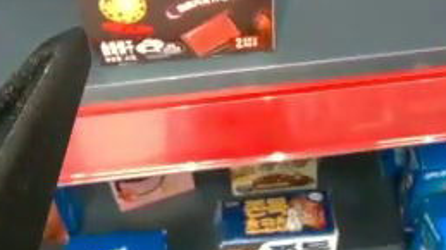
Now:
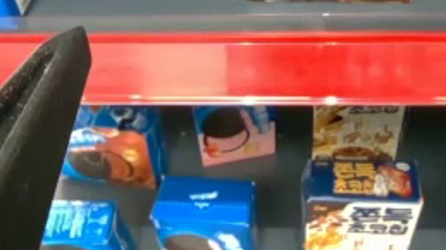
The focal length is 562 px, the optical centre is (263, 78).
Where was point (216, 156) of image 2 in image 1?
[132, 200]
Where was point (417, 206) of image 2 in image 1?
[333, 236]
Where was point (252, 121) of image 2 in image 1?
hidden
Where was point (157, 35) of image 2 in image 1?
out of view
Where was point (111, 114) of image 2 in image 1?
hidden
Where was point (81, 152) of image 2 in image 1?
out of view
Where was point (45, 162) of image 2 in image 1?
on the gripper
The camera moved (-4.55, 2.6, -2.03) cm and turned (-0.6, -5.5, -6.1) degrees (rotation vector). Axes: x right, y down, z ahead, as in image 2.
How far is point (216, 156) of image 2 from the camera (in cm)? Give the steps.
Same point in image 1: (132, 200)
Lens distortion: small
Corrected for the turn = (132, 200) rotated by (0.6, 5.5, 6.1) degrees = (176, 180)
Disparity in x = 176 - 216 = -40 px
Pixels from centre = 176 - 263 = -87 px
Depth = (focal length * move right - pixels from centre * move ahead) / disparity = (562 * (-4.55) - (-87) * (-2.03)) / (-40) = (-2557.1 - 176.61) / (-40) = -2733.71 / (-40) = 68.3 cm
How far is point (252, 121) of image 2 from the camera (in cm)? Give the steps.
Same point in image 1: hidden, so can't triangulate
Depth ~ 66.2 cm
